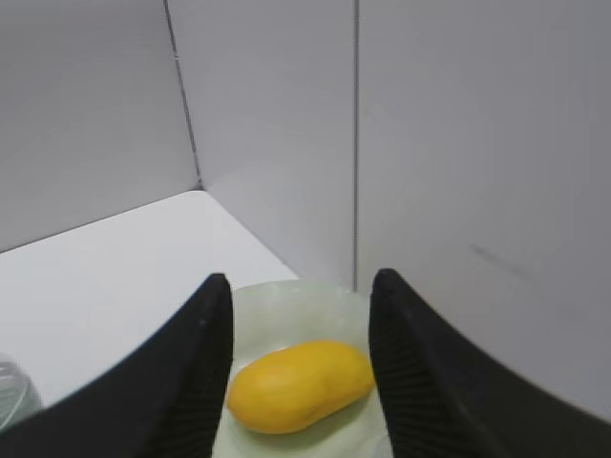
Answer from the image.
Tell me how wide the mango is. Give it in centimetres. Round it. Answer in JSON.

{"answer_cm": 6}

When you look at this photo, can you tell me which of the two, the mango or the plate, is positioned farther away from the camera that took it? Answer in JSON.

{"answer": "plate"}

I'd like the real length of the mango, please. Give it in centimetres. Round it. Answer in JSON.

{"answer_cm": 11}

